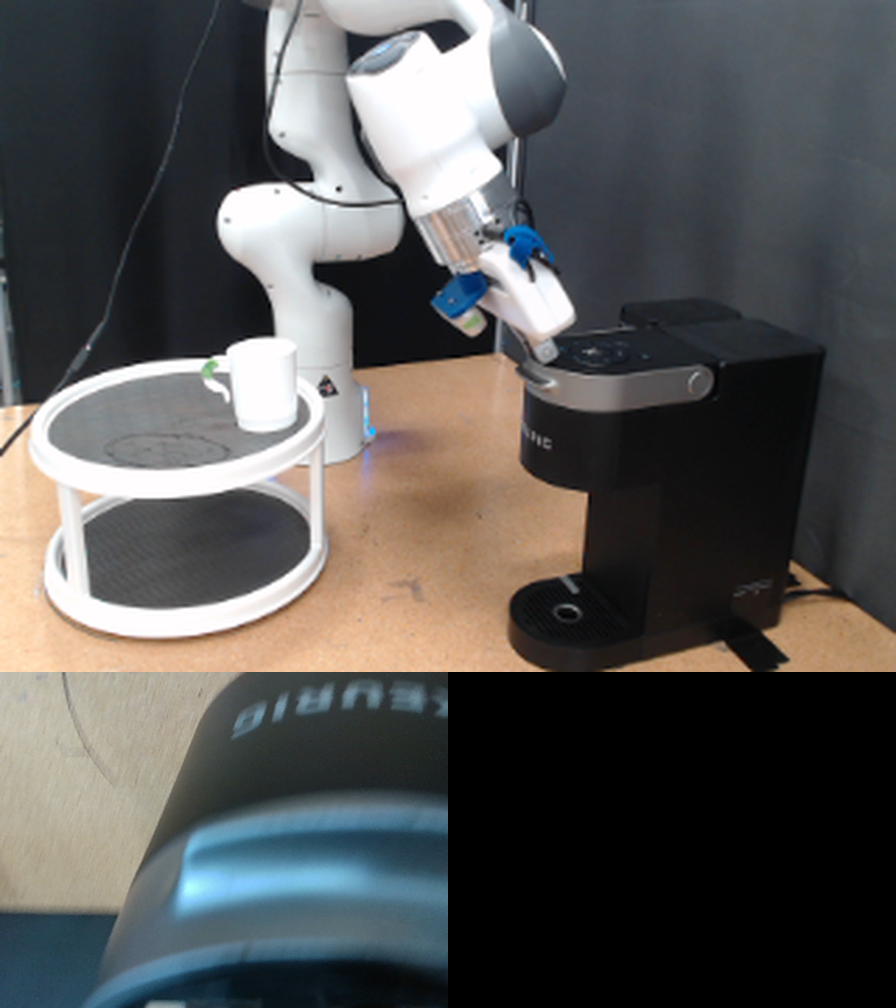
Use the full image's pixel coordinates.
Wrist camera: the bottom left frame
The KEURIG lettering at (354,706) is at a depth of 11.0 centimetres.
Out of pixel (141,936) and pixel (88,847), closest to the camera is pixel (141,936).
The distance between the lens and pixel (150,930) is 8.3 centimetres.
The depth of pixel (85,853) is 54.1 centimetres.
